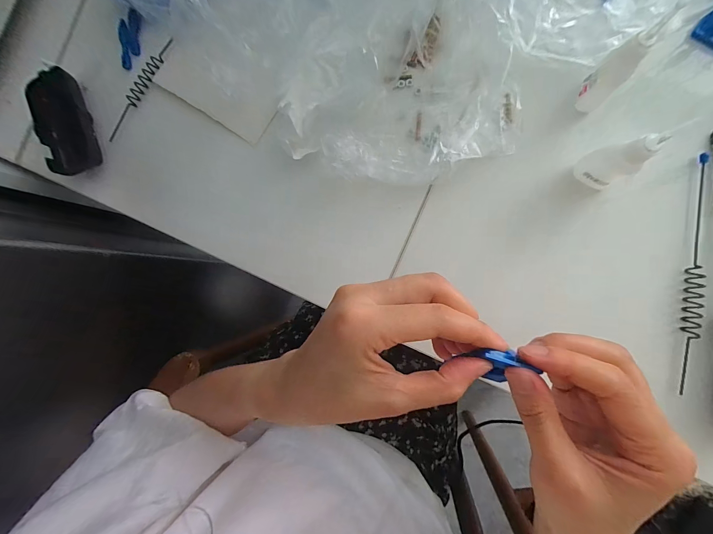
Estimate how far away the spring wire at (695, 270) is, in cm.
24.8
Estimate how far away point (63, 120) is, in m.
0.295
